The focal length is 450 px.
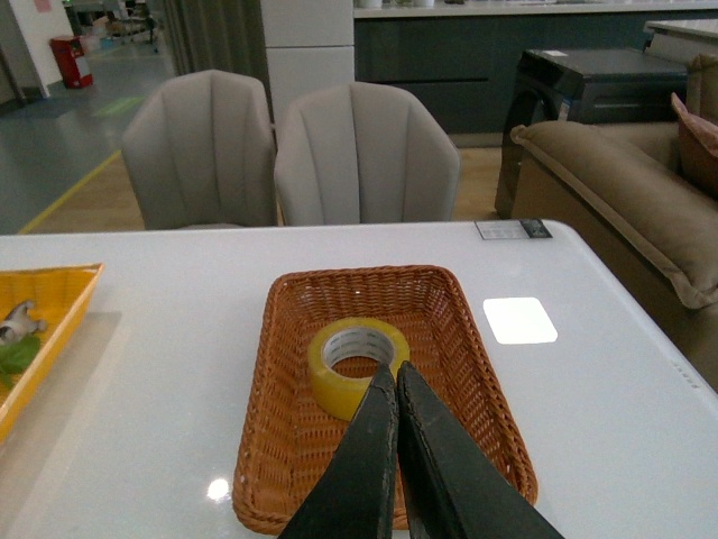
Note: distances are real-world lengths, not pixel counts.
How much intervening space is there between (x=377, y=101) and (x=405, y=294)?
655 millimetres

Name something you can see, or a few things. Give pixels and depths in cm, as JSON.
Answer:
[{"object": "brown basket", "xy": [279, 449], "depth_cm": 42.4}]

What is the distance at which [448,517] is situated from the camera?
0.063 meters

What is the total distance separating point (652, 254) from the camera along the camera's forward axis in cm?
98.6

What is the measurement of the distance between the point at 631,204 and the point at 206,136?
1197 mm

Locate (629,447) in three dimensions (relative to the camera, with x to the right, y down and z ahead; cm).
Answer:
(28.8, 18.4, 47.0)

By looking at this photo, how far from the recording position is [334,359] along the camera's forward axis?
525mm

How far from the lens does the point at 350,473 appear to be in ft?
0.217

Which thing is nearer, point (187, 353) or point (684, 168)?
point (187, 353)

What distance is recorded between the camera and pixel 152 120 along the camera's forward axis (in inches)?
52.29

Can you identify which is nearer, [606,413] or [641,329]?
[606,413]

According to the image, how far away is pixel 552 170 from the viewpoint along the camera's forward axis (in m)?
1.405

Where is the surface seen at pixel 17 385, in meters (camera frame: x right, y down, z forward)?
(-0.364, 0.119, 0.471)

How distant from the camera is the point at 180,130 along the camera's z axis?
1.364 metres

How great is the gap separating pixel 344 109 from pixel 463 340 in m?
0.774

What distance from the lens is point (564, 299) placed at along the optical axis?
682mm

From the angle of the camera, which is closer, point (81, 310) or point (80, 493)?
point (80, 493)

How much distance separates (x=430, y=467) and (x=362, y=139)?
3.649 feet
